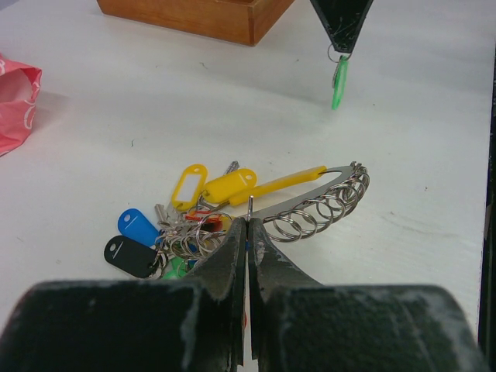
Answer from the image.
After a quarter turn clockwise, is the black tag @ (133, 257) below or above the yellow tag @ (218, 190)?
Above

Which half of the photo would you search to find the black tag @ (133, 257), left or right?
Left

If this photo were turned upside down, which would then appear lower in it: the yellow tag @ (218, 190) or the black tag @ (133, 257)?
The yellow tag

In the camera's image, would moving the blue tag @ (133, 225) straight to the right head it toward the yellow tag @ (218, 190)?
Yes

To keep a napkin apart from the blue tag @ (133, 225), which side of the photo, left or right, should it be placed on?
Right

